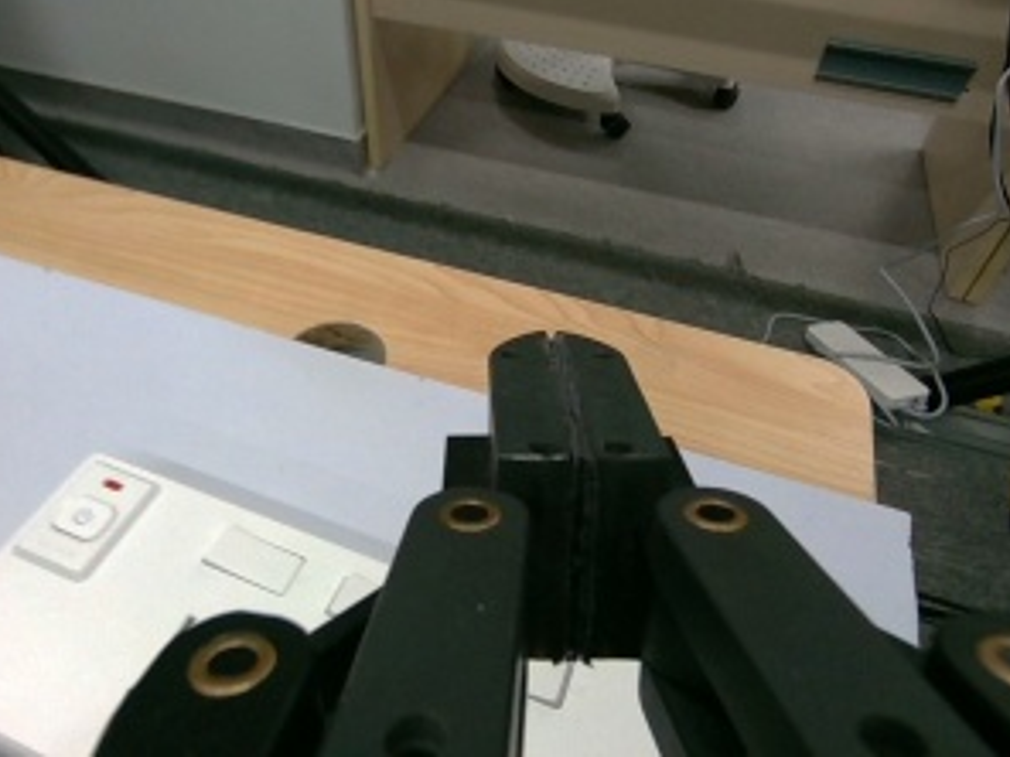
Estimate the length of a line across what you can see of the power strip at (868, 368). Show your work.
True span ~ 22.2 cm
Edges: (813, 326), (918, 407)
Span in pixels = sqrt((918 - 813)**2 + (407 - 326)**2) = 133 px
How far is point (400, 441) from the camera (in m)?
0.298
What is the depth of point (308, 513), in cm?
27.3
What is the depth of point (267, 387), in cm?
31.6
